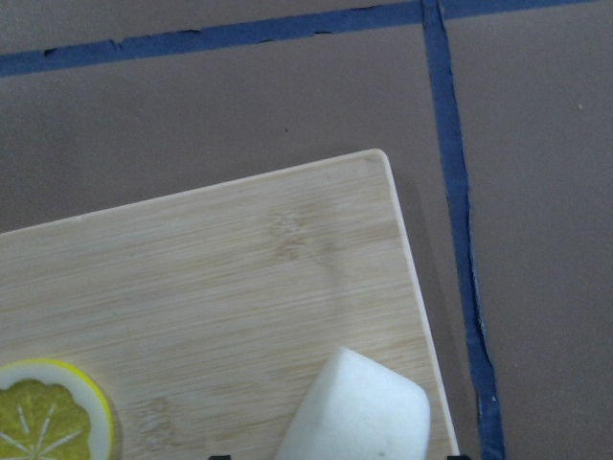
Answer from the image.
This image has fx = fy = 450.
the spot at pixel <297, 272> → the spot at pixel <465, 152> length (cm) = 8.5
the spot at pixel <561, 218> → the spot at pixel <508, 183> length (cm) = 2.5
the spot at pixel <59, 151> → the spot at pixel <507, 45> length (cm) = 19.3
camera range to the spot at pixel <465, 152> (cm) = 18.2
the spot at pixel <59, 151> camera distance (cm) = 18.8
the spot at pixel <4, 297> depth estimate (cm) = 17.3
